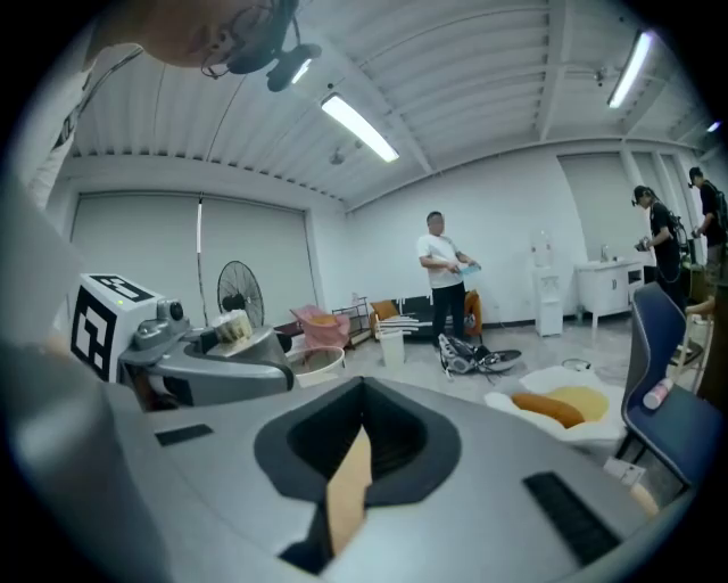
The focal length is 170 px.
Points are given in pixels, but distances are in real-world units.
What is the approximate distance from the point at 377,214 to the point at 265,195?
210.2cm

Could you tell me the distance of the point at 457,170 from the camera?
238.7cm

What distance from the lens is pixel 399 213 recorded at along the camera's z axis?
3099 millimetres

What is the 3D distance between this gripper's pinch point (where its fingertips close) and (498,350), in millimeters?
2347

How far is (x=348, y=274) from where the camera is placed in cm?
352.5

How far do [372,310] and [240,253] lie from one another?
2521mm

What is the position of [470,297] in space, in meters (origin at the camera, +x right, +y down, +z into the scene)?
(1.349, 0.080, 2.028)

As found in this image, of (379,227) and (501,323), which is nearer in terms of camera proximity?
(501,323)

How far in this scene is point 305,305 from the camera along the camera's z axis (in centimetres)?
290.3

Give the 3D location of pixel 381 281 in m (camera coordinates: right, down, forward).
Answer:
(0.311, -0.199, 3.467)

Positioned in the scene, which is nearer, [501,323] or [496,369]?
[496,369]

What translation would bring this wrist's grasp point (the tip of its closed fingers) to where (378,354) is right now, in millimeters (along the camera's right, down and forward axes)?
(182, 875, 2327)

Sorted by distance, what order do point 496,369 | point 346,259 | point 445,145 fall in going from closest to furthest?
point 496,369 → point 445,145 → point 346,259

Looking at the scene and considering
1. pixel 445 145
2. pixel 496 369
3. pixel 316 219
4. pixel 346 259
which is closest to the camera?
pixel 496 369

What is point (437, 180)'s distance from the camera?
8.590 ft

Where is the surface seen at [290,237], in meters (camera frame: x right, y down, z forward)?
(-1.327, -0.950, 2.791)

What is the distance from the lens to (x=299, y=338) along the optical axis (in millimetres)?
2652

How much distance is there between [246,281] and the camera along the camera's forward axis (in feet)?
5.10

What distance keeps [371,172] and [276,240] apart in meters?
2.00

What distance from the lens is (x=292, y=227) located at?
2.83 meters

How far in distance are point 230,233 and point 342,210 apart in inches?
90.96

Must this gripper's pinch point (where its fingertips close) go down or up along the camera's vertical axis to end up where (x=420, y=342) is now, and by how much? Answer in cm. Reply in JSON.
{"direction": "down", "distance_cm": 74.3}

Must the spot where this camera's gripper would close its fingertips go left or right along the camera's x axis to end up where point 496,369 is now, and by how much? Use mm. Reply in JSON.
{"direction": "right", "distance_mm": 1212}

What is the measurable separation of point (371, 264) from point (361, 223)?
93.6 cm

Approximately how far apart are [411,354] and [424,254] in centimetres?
132.1

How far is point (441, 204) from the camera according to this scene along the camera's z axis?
2652 millimetres

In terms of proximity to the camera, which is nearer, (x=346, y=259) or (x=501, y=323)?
(x=501, y=323)
